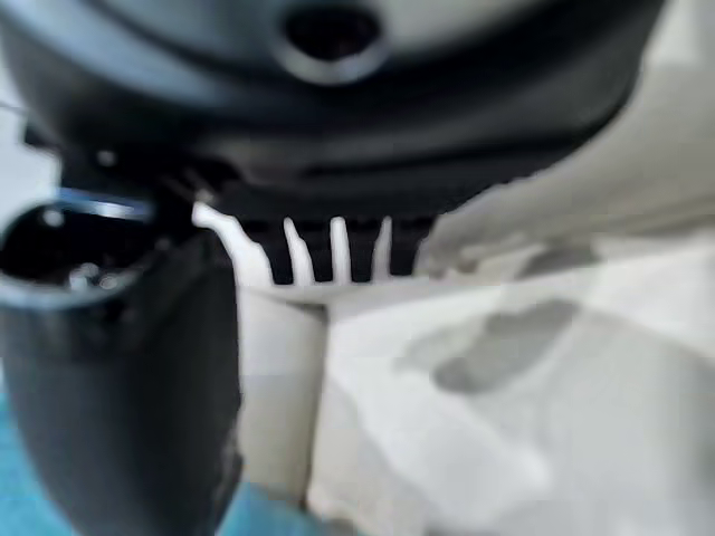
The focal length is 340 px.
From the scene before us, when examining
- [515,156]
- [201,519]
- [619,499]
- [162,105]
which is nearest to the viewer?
[162,105]

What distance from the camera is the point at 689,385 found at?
12.9cm

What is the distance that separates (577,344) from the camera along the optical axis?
5.99 inches

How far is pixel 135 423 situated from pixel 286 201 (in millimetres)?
52

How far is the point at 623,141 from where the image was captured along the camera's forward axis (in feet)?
0.38

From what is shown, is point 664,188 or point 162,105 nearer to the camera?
point 162,105

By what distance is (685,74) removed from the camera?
0.10m

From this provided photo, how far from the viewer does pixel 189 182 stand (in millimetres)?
61

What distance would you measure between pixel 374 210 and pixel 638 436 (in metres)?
0.15

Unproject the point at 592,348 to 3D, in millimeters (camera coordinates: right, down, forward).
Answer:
(104, 31, 149)

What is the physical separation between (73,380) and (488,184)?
0.290 feet

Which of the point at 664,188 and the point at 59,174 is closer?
the point at 59,174

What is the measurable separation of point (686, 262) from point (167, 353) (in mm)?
182

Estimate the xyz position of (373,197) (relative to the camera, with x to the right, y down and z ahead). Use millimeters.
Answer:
(4, -18, 73)

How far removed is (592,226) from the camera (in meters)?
0.15

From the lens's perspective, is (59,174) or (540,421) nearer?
(59,174)

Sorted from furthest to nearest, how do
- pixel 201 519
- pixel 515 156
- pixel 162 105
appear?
pixel 201 519 → pixel 515 156 → pixel 162 105

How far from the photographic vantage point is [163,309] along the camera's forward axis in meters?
0.06

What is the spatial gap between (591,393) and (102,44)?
0.19 meters

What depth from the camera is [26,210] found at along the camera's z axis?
2.38 inches

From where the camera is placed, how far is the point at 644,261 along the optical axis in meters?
0.14

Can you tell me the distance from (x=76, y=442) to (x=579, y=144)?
11.0cm

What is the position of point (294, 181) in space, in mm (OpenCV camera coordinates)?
(-11, -18, 61)
